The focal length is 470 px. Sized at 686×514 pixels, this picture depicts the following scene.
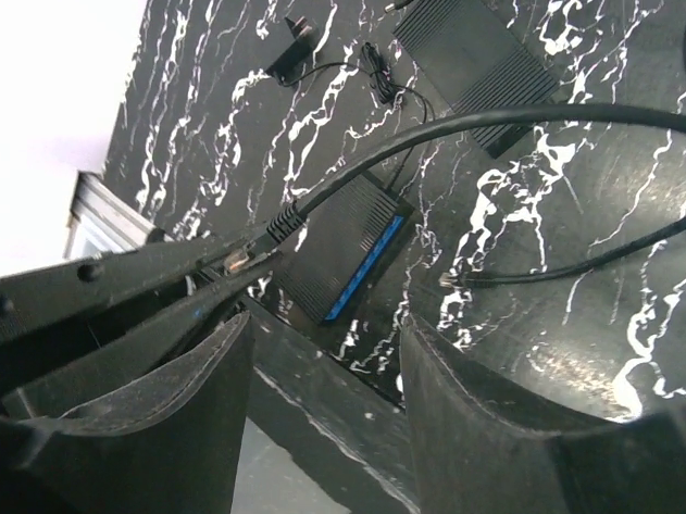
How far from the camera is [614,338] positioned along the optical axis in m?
0.33

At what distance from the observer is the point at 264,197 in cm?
51.9

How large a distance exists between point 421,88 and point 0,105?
0.57 metres

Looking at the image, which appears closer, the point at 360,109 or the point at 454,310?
the point at 454,310

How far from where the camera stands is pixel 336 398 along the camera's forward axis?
0.46m

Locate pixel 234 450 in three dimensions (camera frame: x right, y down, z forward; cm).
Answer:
(-2.8, 4.9, 11.8)

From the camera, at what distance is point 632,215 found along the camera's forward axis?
32.3 cm

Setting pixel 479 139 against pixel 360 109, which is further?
pixel 360 109

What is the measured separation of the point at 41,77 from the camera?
2.098 feet

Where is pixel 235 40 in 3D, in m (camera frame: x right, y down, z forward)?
(-0.127, -0.255, 0.554)

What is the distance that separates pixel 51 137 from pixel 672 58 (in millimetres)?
745

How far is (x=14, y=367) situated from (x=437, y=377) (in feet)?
0.50

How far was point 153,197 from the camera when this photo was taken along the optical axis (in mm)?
637

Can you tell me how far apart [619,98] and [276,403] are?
409mm

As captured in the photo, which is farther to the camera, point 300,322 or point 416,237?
point 300,322

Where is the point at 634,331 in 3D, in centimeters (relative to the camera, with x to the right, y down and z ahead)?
(19.7, 5.1, 32.0)

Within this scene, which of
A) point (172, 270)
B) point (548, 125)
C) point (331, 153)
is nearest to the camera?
point (172, 270)

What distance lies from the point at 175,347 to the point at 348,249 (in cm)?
24.4

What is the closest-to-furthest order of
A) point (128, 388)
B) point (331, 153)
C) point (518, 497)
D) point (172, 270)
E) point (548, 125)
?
1. point (518, 497)
2. point (128, 388)
3. point (172, 270)
4. point (548, 125)
5. point (331, 153)

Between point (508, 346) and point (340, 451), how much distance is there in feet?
0.63

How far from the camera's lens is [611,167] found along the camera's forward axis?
1.085 ft

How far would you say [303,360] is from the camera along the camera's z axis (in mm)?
485

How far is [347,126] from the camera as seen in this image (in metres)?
0.46
